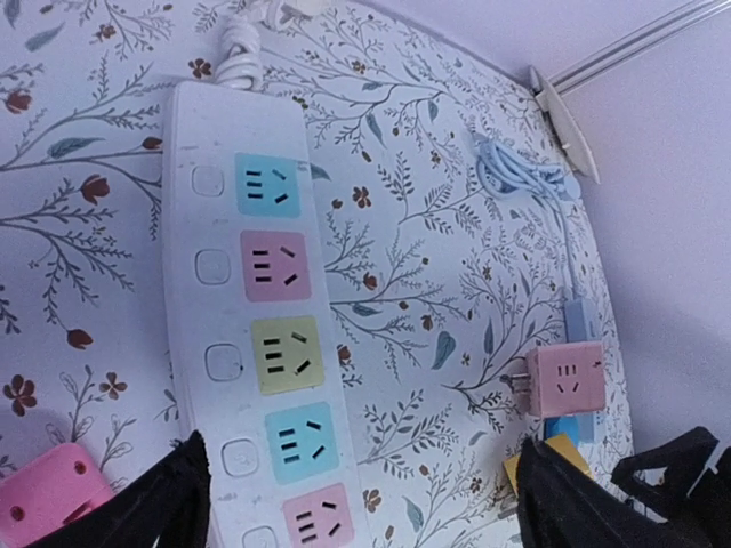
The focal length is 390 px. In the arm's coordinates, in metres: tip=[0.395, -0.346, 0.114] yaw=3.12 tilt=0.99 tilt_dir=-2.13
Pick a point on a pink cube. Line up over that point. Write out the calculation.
Pink cube: pixel (567, 371)
Going straight down, the gripper lands at: (252, 440)
Offset right in the picture: about 0.244 m
Offset up in the picture: about 0.034 m
Picture right, in the arm's axes = (cos(yaw), sin(yaw)) = (cos(3.12), sin(3.12)) = (-1.000, 0.022)
Picture up, in the arm's axes = (-sin(yaw), cos(yaw)) = (-0.022, -1.000)
Move = offset right * picture right + offset up * picture up = 0.244 * (-1.000, 0.022) + 0.034 * (-0.022, -1.000) = (-0.245, -0.029) m
Goal = tip + move = (0.395, -0.346) + (-0.245, -0.029) = (0.150, -0.375) m
Length of the move = sqrt((-0.245)^2 + (-0.029)^2) = 0.247 m
Already lined up (within 0.02 m)? 0.247 >= 0.02, so no
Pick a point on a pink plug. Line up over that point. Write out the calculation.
Pink plug: pixel (62, 485)
Going straight down, the gripper lands at: (252, 440)
Offset right in the picture: about -0.079 m
Offset up in the picture: about -0.027 m
Picture right, in the arm's axes = (cos(yaw), sin(yaw)) = (cos(3.12), sin(3.12)) = (-1.000, 0.022)
Picture up, in the arm's axes = (-sin(yaw), cos(yaw)) = (-0.022, -1.000)
Move = offset right * picture right + offset up * picture up = -0.079 * (-1.000, 0.022) + (-0.027) * (-0.022, -1.000) = (0.080, 0.025) m
Goal = tip + move = (0.395, -0.346) + (0.080, 0.025) = (0.475, -0.321) m
Length of the move = sqrt(0.080^2 + 0.025^2) = 0.084 m
Already lined up (within 0.02 m)? 0.084 >= 0.02, so no
